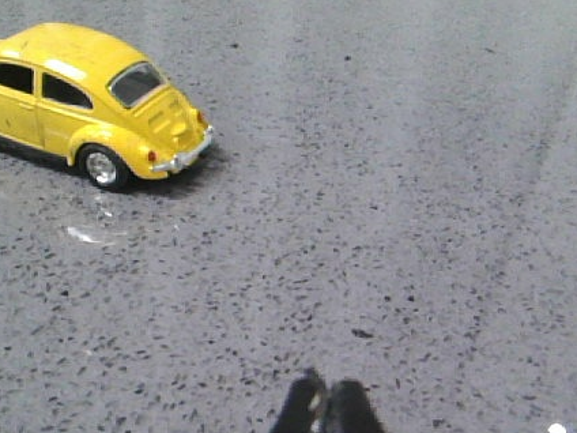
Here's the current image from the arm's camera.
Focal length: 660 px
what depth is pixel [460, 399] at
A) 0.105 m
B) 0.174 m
B) 0.174 m
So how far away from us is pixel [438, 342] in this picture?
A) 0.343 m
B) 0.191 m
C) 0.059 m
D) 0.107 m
B) 0.191 m
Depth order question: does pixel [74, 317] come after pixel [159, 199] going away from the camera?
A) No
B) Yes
A) No
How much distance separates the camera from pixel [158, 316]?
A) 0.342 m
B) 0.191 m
B) 0.191 m
